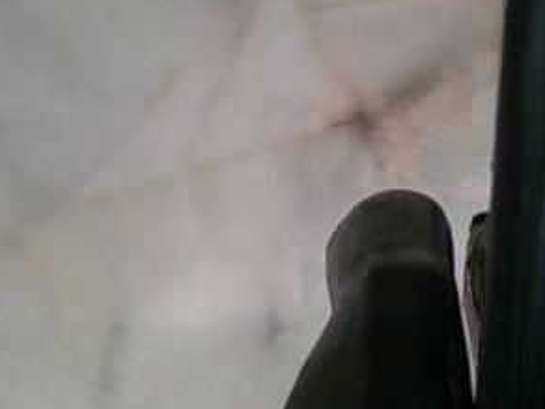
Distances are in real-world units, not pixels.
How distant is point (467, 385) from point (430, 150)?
0.578 m

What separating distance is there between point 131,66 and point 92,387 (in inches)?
13.56

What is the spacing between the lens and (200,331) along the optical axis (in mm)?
758

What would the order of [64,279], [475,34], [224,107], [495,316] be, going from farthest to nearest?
[64,279]
[224,107]
[475,34]
[495,316]

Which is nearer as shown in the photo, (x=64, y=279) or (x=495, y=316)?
(x=495, y=316)

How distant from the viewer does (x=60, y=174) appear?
74.9 cm

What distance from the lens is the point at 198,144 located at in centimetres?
69.3

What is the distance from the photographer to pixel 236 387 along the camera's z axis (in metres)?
0.768

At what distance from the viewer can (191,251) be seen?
2.400 feet

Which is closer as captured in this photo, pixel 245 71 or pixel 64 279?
pixel 245 71

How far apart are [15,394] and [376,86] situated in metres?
0.526

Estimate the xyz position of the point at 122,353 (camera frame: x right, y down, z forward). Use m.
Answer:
(-0.147, 0.148, 0.800)

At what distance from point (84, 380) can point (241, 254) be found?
0.781 feet

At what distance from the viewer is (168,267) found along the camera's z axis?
74.5 centimetres

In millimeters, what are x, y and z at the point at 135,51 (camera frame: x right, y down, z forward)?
(-118, -135, 684)

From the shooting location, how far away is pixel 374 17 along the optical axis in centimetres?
60.8

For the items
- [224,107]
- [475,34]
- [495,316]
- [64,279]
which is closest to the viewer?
[495,316]

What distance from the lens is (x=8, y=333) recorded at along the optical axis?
84.4 cm

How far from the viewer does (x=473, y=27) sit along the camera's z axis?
0.585 meters

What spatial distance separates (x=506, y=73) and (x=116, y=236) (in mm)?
711

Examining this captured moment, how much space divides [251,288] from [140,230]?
0.117 meters

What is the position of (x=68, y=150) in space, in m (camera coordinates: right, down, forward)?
(-0.186, -0.051, 0.738)

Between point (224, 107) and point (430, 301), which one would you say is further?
point (224, 107)
